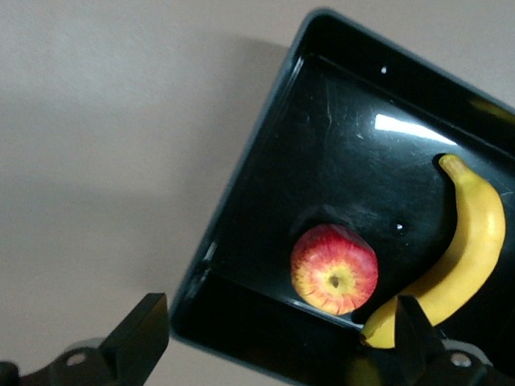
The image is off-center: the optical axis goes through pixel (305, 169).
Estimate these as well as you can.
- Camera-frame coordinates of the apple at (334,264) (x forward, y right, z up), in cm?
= (30.0, 2.3, -7.4)
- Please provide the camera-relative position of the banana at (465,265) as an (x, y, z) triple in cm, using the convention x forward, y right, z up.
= (33.5, 13.9, -8.4)
